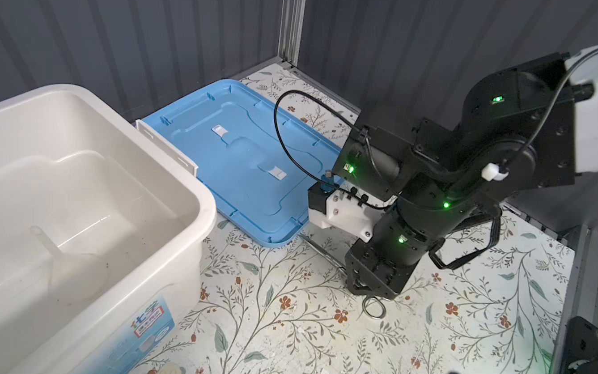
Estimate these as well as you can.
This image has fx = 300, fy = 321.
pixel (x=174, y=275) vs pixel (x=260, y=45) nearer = Pixel (x=174, y=275).
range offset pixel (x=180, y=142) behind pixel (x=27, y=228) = 19.0 cm.
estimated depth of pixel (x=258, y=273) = 40.3 cm.
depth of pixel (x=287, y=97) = 67.3 cm.
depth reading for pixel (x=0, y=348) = 29.9 cm.
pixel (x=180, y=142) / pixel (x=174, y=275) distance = 32.3 cm.
